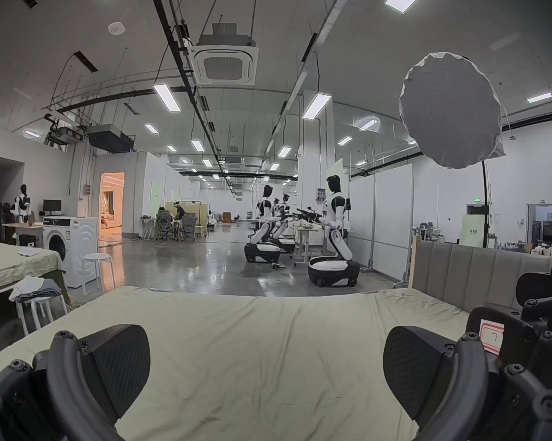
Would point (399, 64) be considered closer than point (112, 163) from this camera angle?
Yes

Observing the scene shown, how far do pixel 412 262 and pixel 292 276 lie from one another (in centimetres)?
224.8

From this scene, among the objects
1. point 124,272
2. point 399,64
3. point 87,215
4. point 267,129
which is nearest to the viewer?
point 124,272

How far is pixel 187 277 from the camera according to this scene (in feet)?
10.043

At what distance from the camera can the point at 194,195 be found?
8351mm

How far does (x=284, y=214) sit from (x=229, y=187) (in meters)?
4.704

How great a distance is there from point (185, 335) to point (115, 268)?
339.6cm

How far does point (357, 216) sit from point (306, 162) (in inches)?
120.53

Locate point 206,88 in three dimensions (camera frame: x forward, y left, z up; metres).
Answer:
(6.116, 2.368, 4.623)

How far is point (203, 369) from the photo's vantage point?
1.596 ft

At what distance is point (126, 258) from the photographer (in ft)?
12.368

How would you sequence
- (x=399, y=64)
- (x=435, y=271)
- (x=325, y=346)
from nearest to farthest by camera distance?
(x=325, y=346)
(x=435, y=271)
(x=399, y=64)

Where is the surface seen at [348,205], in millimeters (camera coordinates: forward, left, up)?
(2849, -1017, 211)

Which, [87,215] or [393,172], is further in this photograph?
[87,215]

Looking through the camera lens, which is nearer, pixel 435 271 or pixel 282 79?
pixel 435 271

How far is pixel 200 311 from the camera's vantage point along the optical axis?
2.934 feet

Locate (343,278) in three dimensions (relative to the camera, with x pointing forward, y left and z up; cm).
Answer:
(273.1, -93.3, -79.9)

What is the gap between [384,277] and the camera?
3174 mm

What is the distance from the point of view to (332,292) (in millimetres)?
2604

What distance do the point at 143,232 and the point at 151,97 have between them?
4.959 meters

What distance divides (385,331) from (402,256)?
2.511 metres

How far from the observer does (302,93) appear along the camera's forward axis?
6.328 meters

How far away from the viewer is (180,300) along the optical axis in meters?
0.996
